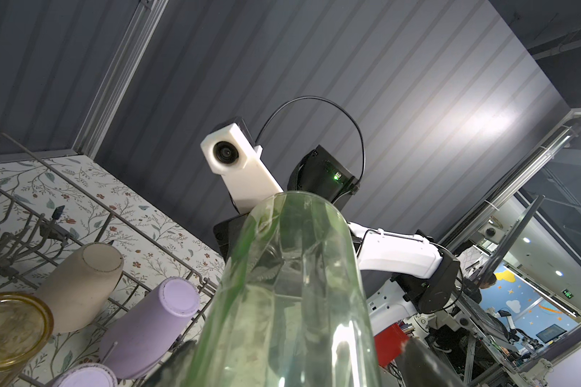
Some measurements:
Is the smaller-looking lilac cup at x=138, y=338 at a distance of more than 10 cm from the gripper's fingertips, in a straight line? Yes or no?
Yes.
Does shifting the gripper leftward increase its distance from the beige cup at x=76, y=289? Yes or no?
No.
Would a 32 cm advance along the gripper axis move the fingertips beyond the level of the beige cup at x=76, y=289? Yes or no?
Yes.
